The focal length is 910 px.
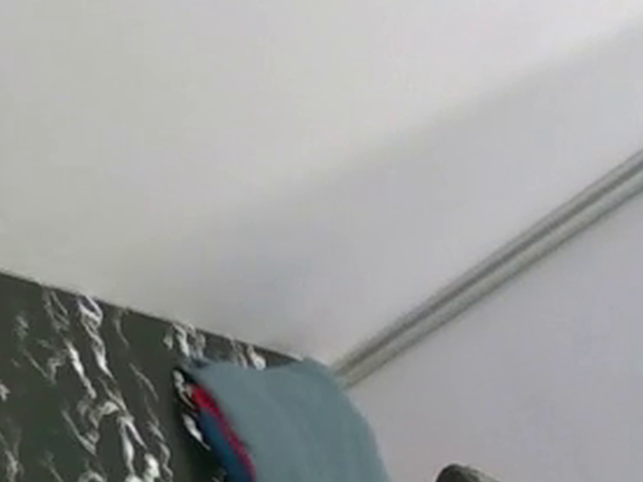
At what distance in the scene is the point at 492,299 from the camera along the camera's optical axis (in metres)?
1.11

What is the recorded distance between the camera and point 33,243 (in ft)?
2.57

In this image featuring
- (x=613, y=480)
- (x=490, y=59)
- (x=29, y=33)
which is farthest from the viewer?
(x=613, y=480)

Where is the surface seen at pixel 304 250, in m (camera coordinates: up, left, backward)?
(-0.011, 0.020, -0.956)

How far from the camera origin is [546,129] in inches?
36.87

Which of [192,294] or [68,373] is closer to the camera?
[68,373]

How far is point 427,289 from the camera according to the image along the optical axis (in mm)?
1122

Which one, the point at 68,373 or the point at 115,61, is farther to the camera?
the point at 68,373

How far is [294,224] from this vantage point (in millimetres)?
911

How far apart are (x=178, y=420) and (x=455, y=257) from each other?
0.40m

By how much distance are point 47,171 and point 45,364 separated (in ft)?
0.53

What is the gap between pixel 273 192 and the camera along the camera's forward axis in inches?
33.67

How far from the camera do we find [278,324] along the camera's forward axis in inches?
41.87

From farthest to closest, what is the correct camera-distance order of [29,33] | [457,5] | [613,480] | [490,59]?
[613,480]
[490,59]
[457,5]
[29,33]

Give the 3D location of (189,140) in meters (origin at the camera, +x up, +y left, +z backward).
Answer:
(0.082, 0.109, -0.756)

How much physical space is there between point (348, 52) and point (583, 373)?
0.48 metres

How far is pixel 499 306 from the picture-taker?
109.9cm

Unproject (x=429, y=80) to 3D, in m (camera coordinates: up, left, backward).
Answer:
(0.133, -0.088, -0.811)

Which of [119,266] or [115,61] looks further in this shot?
[119,266]

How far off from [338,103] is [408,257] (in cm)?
29.8

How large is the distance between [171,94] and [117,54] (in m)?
0.06

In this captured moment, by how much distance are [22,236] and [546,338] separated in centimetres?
59.3

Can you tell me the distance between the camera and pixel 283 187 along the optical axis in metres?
0.86
